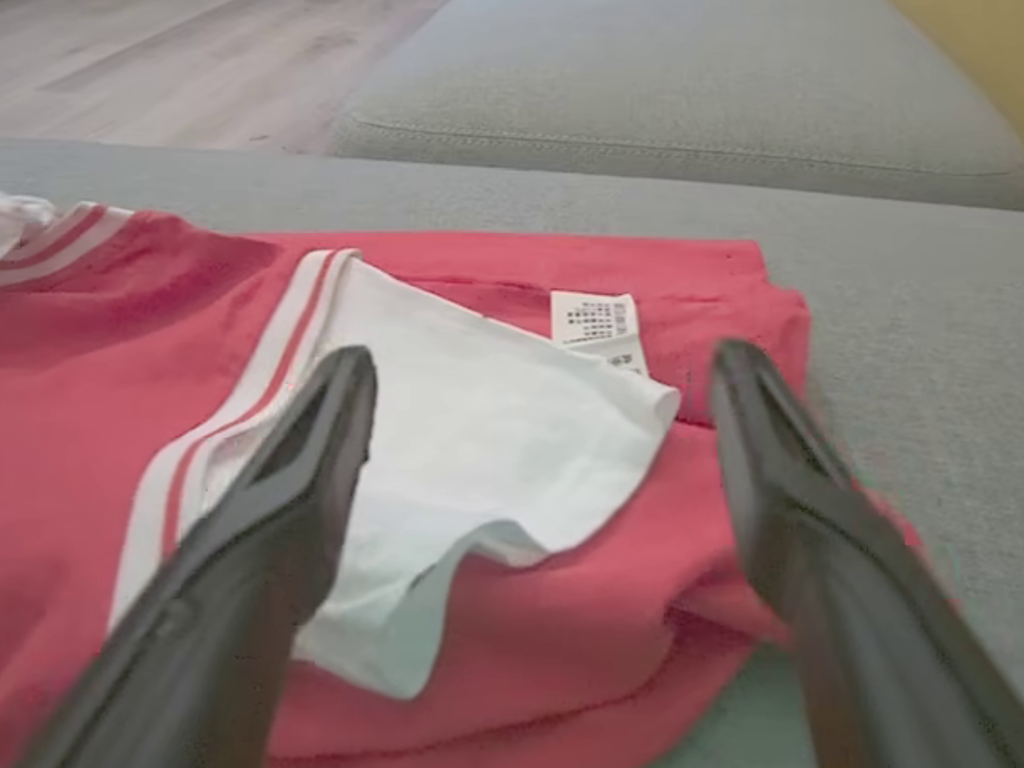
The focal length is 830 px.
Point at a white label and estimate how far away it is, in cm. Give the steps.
Position in the image: (592, 317)
Edge pixels: (552, 330), (639, 336)
Span in the image = √((639 − 552)² + (336 − 330)²) = 87 px
Physical span ≈ 2.5 cm
Distance from the camera = focal length × physical span / span in the image = 830 × 2.5 / 87 = 23.9 cm
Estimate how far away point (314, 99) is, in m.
1.66
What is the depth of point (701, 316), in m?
0.24
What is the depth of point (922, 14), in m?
0.99
